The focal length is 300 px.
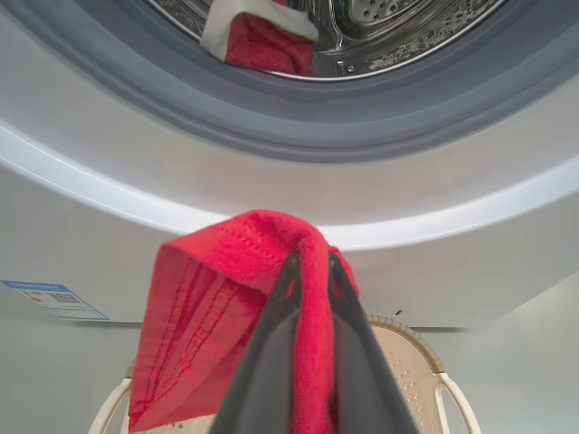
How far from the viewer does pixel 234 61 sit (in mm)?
182

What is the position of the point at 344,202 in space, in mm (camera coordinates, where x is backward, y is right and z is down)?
(-215, 40, -11)

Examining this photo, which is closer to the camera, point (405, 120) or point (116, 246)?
point (405, 120)

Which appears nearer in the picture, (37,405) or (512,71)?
(512,71)

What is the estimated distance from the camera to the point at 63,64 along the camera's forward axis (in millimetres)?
143

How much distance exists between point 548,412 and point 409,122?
0.435 metres

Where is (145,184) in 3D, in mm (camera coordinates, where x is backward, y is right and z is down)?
(-205, -95, -21)

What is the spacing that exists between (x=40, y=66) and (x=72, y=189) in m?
0.075

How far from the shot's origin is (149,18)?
170 mm

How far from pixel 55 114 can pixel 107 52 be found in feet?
0.165

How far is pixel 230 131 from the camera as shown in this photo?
0.173 meters

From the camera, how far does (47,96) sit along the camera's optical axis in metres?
0.157

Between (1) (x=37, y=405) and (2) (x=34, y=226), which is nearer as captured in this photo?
(2) (x=34, y=226)

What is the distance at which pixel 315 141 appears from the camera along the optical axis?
0.175m

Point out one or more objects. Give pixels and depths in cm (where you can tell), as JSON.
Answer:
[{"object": "blue label", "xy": [53, 300]}, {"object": "grey gasket", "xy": [319, 127], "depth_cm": 17.1}]

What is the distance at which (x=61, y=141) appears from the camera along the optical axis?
180 mm

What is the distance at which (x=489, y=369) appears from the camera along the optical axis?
1.203 ft
